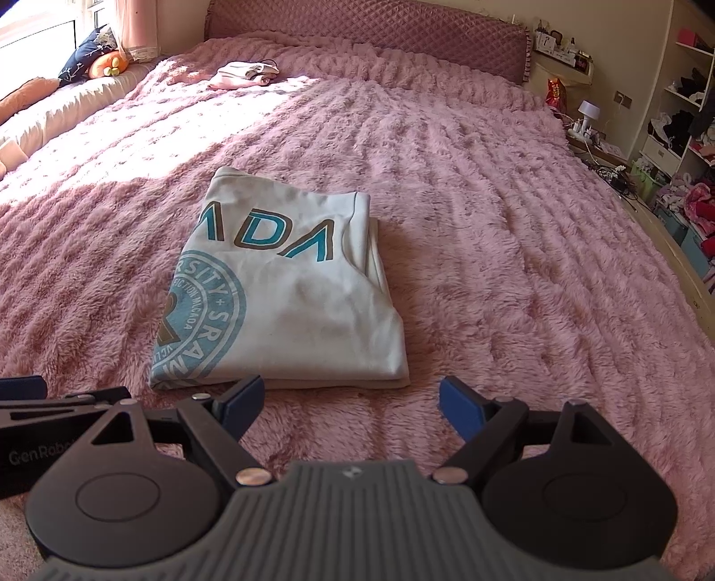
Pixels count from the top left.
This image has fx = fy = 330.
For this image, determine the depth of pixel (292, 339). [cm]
29.5 cm.
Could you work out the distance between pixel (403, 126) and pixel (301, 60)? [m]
0.932 m.
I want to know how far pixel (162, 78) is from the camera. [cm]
105.7 cm.
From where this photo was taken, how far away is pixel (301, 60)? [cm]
132.2 cm.
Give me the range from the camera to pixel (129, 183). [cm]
48.7 cm.
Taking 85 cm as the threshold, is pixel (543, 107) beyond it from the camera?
Yes.
